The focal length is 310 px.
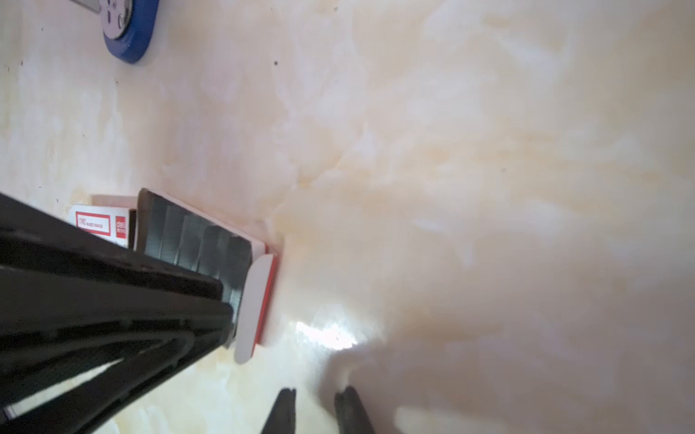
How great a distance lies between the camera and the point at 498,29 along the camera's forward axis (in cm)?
7.9

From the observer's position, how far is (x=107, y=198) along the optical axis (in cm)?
16.5

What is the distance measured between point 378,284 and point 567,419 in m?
0.050

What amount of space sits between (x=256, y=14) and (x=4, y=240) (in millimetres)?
100

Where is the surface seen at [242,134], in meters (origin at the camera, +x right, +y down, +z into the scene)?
(-0.041, -0.029, 0.117)

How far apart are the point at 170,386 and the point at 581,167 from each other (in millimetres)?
174

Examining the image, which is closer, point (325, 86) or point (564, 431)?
point (564, 431)

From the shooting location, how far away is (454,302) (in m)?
0.083

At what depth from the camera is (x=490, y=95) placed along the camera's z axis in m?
0.079

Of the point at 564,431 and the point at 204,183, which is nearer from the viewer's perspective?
the point at 564,431

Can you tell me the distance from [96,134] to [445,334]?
0.209 meters

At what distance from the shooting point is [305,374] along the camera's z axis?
0.103 meters

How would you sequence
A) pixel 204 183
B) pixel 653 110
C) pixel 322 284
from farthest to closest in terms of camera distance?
pixel 204 183 → pixel 322 284 → pixel 653 110

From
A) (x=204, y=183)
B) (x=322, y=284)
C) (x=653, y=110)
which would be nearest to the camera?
(x=653, y=110)

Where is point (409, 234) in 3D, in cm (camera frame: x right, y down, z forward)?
(1.7, 0.5, 8.8)

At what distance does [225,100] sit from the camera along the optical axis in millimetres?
121

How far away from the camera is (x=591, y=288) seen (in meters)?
0.071

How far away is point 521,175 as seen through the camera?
76mm

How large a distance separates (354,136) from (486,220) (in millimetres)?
43

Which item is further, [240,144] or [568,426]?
[240,144]

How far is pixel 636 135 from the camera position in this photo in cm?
6.8

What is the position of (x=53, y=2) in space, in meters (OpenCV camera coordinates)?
(-0.202, -0.138, 0.198)

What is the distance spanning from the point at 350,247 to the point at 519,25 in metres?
0.066
